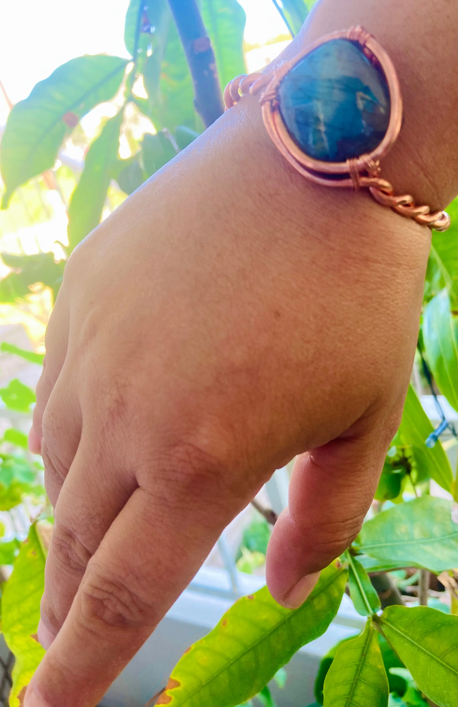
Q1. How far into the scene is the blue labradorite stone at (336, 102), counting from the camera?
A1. Approximately 0.146 m.

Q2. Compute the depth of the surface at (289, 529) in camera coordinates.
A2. Approximately 0.179 m.

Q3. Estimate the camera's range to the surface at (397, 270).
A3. Approximately 0.157 m.

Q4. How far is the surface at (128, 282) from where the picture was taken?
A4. Approximately 0.163 m.

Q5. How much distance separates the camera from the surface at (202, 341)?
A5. Approximately 0.149 m.

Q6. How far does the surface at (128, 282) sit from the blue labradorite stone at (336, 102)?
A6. Approximately 0.072 m.

